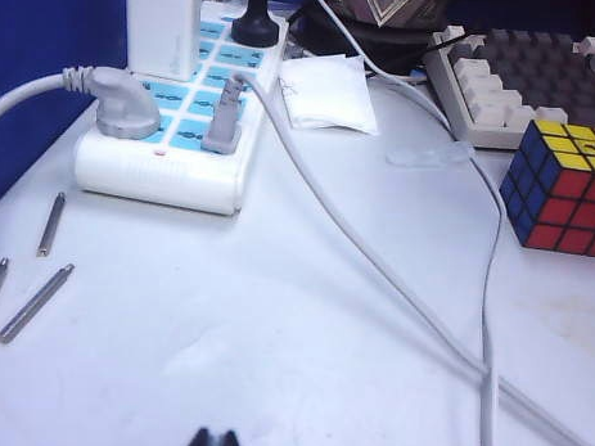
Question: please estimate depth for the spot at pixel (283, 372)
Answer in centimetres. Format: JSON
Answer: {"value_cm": 25}

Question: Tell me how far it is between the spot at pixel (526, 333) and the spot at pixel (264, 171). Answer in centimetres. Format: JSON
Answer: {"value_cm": 18}

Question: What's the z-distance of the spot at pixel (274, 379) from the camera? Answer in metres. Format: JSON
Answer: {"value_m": 0.25}

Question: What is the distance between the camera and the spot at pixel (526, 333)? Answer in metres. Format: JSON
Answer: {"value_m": 0.29}

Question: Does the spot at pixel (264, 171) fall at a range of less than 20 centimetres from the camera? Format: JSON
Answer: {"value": false}

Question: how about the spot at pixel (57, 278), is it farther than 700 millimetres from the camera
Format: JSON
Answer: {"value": false}

